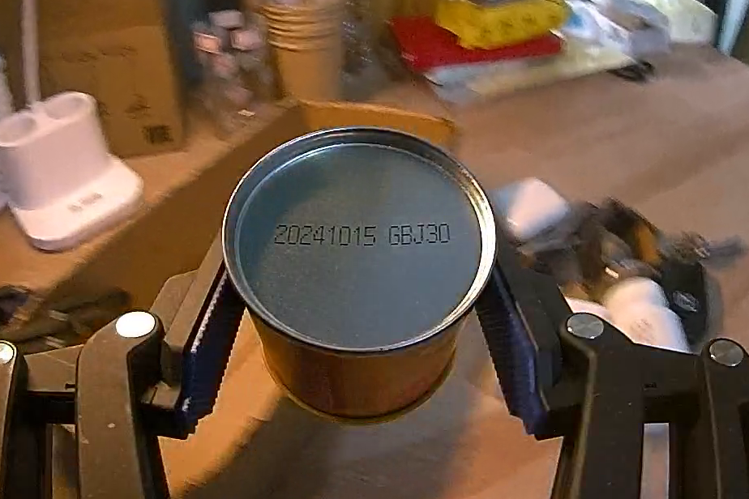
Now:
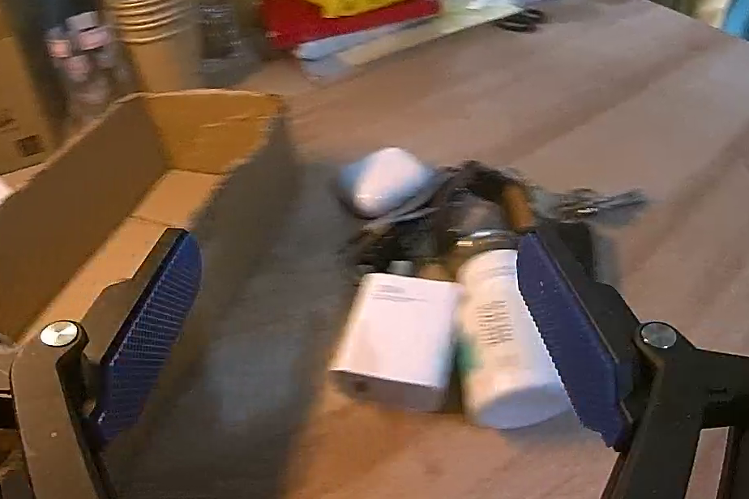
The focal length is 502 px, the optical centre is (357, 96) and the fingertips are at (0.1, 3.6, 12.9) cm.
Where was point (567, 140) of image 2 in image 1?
[678, 189]
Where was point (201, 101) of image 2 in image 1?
[366, 116]
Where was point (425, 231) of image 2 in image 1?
[569, 259]
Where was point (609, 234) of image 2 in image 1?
[716, 276]
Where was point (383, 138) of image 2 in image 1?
[516, 169]
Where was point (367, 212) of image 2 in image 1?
[515, 237]
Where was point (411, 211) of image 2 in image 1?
[556, 240]
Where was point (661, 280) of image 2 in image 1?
out of view
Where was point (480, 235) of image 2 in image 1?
[625, 266]
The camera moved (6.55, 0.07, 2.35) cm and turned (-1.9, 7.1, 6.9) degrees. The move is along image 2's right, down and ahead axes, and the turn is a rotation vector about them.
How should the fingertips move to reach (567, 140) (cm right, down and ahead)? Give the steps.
Match in image 1: (678, 189)
Lens distortion: too large to triangulate
Depth by eye ≈ 34.4 cm
Right of the camera ≈ 15.4 cm
Down from the camera ≈ 3.2 cm
Offset = (right, down, depth) - fingertips = (15.4, 3.2, 34.4) - (0.1, 3.6, 12.9) = (15.3, -0.4, 21.5) cm
Would closing now pinch that exact spot? no
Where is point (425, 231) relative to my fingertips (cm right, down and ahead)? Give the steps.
Match in image 1: (569, 259)
Lens distortion: too large to triangulate
Depth by eye ≈ 27.1 cm
Right of the camera ≈ 3.8 cm
Down from the camera ≈ 7.5 cm
Offset = (right, down, depth) - fingertips = (3.8, 7.5, 27.1) - (0.1, 3.6, 12.9) = (3.7, 3.9, 14.2) cm
Would closing now pinch that exact spot? no
